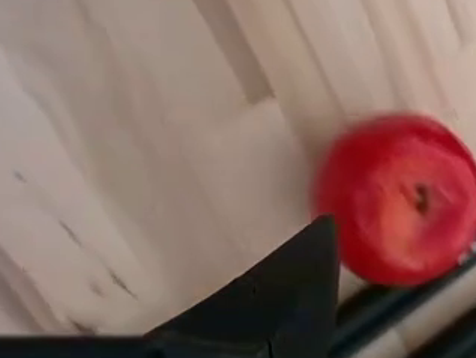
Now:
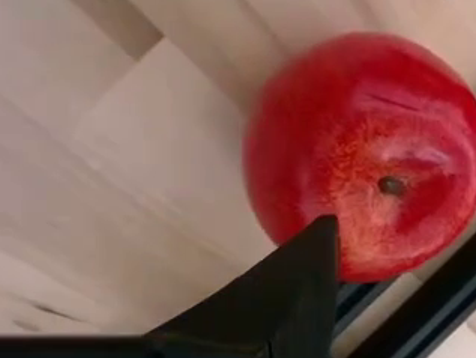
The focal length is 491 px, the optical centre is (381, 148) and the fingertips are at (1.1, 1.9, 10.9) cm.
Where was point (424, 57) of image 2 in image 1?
[445, 130]
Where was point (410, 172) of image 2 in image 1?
[431, 195]
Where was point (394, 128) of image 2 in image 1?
[423, 162]
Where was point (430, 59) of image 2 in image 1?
[449, 132]
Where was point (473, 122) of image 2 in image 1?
[475, 175]
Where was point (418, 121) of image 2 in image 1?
[440, 160]
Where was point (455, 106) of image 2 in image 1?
[464, 160]
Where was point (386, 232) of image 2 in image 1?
[411, 233]
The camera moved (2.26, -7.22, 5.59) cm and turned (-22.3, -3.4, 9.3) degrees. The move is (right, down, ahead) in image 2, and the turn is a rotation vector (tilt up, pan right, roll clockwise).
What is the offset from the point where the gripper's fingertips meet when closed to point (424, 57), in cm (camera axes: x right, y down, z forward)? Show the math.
Match in image 1: (445, 130)
Lens distortion: small
Corrected for the turn = (445, 130) rotated by (22.3, 3.4, -9.3) degrees = (462, -90)
Shift in y = -90 - 57 = -147 px
Pixels from centre = -90 - 148 = -238 px
Depth = (focal length * move down - pixels from centre * move ahead) / shift = (491 * (-7.22) - (-238) * 5.59) / (-147) = (-3545.02 - (-1330.42)) / (-147) = -2214.6 / (-147) = 15.1 cm
Right of the camera = (x - centre x) * depth / focal length = (424 - 381) * 15.1 / 491 = 1.3 cm
Down from the camera = (y - centre y) * depth / focal length = (57 - 148) * 15.1 / 491 = -2.8 cm
From the fingertips = (right, down, depth) - fingertips = (1.3, -2.8, 15.1) - (1.1, 1.9, 10.9) = (0.2, -4.7, 4.2) cm
Would closing now pinch that exact spot? no
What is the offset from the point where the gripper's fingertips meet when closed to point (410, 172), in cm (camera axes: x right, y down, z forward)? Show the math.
Match in image 1: (431, 195)
Lens distortion: small
Corrected for the turn = (431, 195) rotated by (22.3, 3.4, -9.3) degrees = (455, -12)
Shift in y = -12 - 172 = -184 px
Pixels from centre = -12 - 148 = -160 px
Depth = (focal length * move down - pixels from centre * move ahead) / shift = (491 * (-7.22) - (-160) * 5.59) / (-184) = (-3545.02 - (-894.4)) / (-184) = -2650.62 / (-184) = 14.4 cm
Right of the camera = (x - centre x) * depth / focal length = (410 - 381) * 14.4 / 491 = 0.9 cm
Down from the camera = (y - centre y) * depth / focal length = (172 - 148) * 14.4 / 491 = 0.7 cm
From the fingertips = (right, down, depth) - fingertips = (0.9, 0.7, 14.4) - (1.1, 1.9, 10.9) = (-0.2, -1.2, 3.5) cm
Would closing now pinch that exact spot? no
